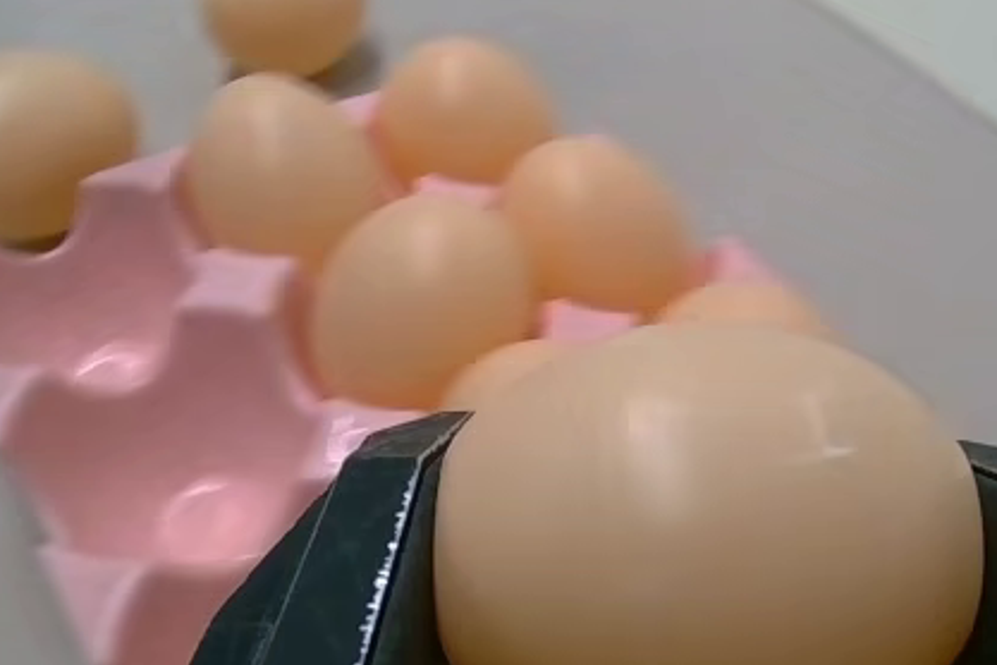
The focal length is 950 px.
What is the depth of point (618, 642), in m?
0.07
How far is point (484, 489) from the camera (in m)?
0.07
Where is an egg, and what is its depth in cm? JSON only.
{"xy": [708, 541], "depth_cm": 6.9}
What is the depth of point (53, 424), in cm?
16.1
